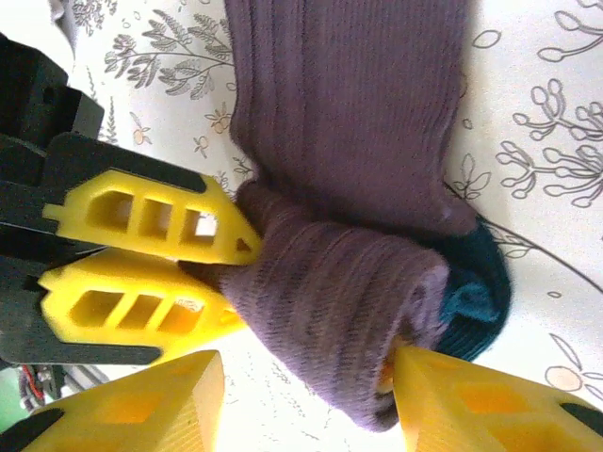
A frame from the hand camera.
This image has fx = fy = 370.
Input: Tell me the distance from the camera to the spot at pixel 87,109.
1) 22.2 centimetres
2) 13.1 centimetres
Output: 2)
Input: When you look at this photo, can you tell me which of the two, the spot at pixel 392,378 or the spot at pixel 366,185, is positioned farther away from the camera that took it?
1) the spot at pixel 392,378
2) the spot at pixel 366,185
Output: 2)
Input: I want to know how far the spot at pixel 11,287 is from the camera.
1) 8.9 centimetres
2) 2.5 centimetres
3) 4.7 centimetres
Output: 1)
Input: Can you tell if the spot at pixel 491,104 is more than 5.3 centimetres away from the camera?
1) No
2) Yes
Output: 2)
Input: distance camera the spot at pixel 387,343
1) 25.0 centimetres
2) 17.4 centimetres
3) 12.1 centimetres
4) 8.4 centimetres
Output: 4)
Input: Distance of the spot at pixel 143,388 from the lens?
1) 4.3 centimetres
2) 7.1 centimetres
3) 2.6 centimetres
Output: 2)
